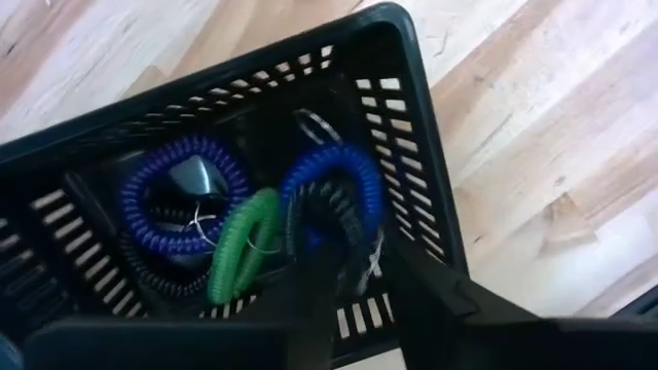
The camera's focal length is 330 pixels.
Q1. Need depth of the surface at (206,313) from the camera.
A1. 6.5 inches

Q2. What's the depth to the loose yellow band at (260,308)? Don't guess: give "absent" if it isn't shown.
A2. absent

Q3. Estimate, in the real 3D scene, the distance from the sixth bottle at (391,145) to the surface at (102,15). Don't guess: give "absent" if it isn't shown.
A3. absent

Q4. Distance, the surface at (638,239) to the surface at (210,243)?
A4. 9.0 inches

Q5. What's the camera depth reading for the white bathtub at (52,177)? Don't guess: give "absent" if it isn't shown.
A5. absent

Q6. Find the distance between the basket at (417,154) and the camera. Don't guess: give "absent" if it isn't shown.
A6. 4.2 inches

